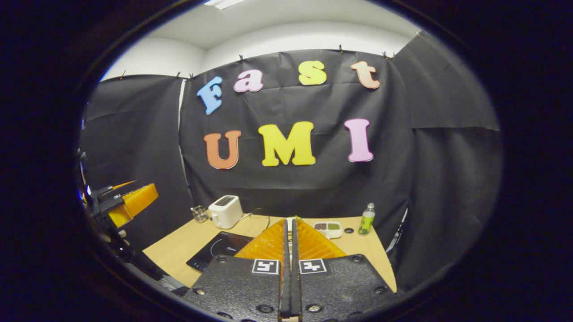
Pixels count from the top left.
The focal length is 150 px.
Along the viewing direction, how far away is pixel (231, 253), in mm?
451

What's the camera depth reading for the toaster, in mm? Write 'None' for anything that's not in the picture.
701

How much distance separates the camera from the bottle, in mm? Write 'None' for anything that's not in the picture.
552

